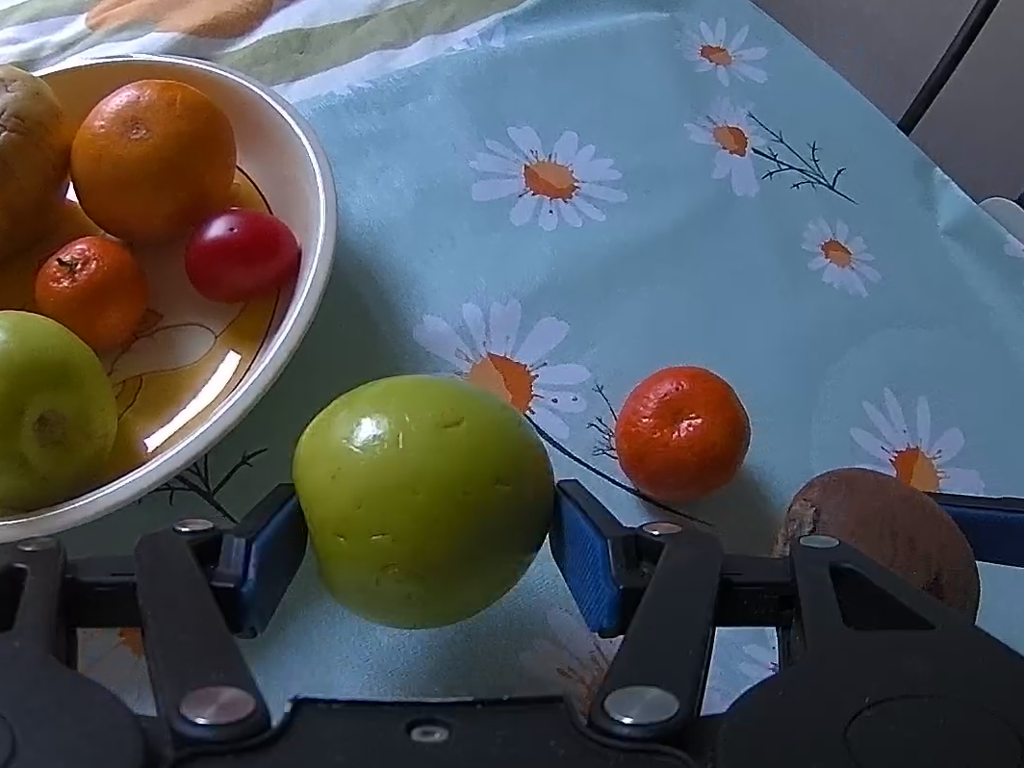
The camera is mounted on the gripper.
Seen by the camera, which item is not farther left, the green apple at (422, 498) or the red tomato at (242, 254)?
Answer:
the green apple
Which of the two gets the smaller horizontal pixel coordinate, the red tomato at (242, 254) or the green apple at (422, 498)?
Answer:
the red tomato
